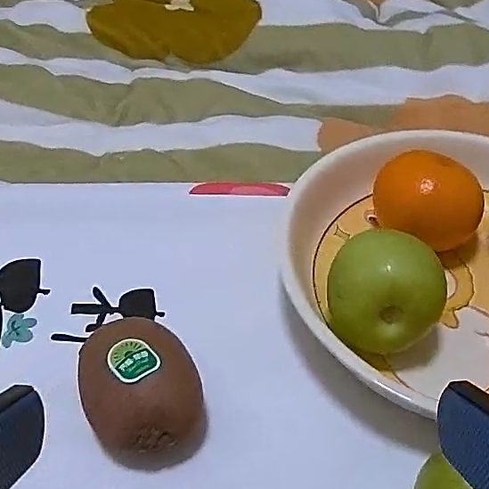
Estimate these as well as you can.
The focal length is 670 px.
Told to pick the object farther right in the photo, which should the robot choose: the brown kiwi or the green apple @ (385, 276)?
=> The green apple
If a banner gradually covered the image from the top down, which of the green apple or the large orange @ (425, 196) would be hidden first?
=> The large orange
If the brown kiwi slid steadily leftward across the picture while the green apple stayed put, would their side-to-side gap shrink at first?
=> No
Which half of the photo, right or left, would you crop off to keep the part of the cream plate @ (330, 204)?
=> Left
If the image is revealed gradually from the bottom up, which of the large orange @ (425, 196) or the brown kiwi appears first?
=> The brown kiwi
